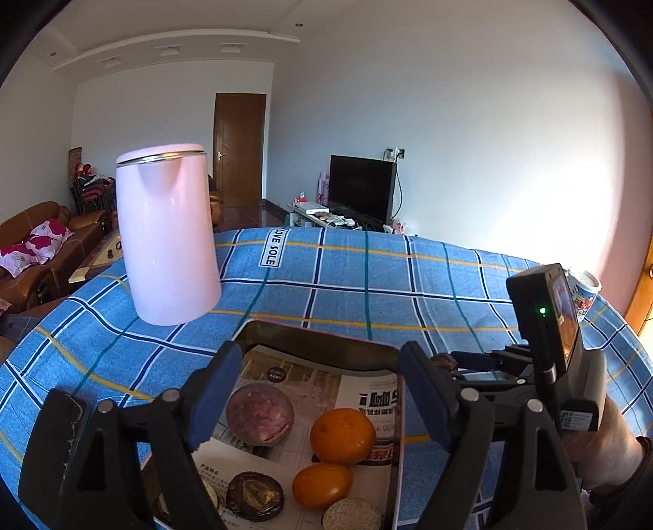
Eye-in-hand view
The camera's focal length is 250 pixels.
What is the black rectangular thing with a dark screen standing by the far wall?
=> A television or monitor
Now determine: the purple fruit @ 260,414 or the box @ 318,335, which is farther from the camera?
=> The box.
I'm wondering how far the box @ 318,335 is from the purple fruit @ 260,414. No need to be exact.
=> 4 inches.
How much distance separates the camera from point 412,426? No need to be exact.
=> 7 inches.
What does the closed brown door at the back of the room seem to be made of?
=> Wood
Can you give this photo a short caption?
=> A gripper reaches over a newspaper-lined tray of produce on a blue checked cloth in a living room.
Please tell me whether point 274,220 or the tall pink kettle @ 167,231 is farther from the camera.
=> Point 274,220.
